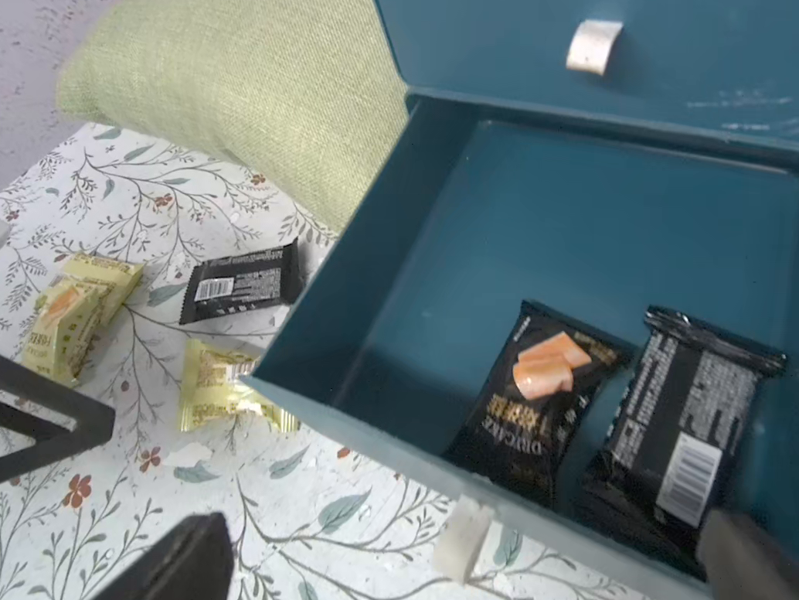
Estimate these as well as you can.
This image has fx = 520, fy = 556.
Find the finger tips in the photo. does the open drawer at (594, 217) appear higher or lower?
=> higher
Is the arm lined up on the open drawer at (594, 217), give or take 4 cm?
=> no
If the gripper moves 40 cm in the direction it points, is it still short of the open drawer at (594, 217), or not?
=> no
